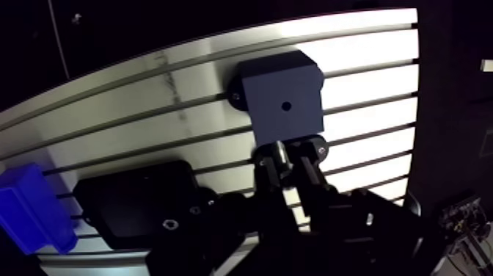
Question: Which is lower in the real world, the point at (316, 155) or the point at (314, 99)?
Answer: the point at (316, 155)

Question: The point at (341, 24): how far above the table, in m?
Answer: about 0.000 meters

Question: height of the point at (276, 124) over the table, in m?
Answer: about 0.070 meters

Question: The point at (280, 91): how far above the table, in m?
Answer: about 0.070 meters

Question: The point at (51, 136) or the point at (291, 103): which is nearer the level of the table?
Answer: the point at (51, 136)

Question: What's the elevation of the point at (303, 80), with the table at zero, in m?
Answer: about 0.070 meters

